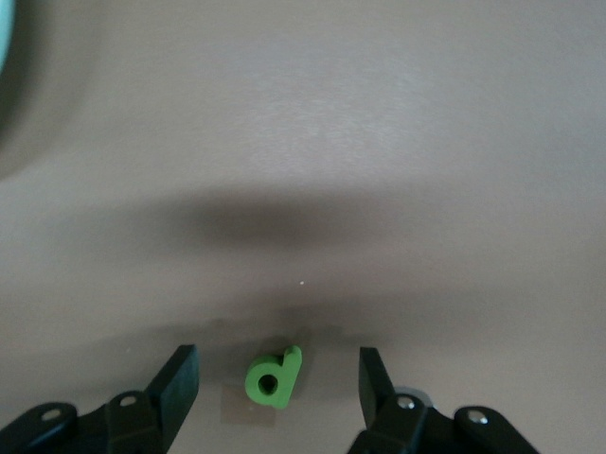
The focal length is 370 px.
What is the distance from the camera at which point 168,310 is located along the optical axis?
0.629ft

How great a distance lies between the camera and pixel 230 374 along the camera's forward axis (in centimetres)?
19.7

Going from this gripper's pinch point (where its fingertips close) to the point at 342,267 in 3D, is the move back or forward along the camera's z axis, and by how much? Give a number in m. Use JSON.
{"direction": "forward", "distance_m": 0.024}

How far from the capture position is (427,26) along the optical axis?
0.562 feet

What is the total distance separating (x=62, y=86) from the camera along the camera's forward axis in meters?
0.177

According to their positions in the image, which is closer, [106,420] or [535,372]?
[106,420]

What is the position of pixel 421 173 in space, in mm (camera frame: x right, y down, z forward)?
(58, -27, 181)

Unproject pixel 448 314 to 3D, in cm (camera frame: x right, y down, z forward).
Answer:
(7.5, 4.5, 19.1)

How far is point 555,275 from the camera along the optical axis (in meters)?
0.188

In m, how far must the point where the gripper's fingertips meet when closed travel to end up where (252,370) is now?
0.029

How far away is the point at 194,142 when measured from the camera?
18.0cm

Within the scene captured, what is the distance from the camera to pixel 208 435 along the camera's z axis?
7.94 inches

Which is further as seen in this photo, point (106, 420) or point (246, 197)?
point (246, 197)

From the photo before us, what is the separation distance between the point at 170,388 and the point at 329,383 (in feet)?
0.323

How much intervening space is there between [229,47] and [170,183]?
7.1 centimetres

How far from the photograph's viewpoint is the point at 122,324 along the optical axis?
0.633 ft

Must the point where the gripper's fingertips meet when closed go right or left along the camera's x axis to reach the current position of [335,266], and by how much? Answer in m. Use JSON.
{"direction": "right", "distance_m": 0.026}

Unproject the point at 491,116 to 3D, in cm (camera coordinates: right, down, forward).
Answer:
(9.1, -5.4, 17.7)

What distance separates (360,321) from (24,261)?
17.8cm

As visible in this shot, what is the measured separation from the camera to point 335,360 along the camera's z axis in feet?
0.640

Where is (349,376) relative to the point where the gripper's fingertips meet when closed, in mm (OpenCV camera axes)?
(35, 20, 33)

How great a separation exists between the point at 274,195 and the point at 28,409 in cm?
18.0

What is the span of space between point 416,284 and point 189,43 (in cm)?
16.3

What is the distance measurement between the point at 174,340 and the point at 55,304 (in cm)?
6.6

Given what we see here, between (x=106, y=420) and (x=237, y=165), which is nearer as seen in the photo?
(x=106, y=420)
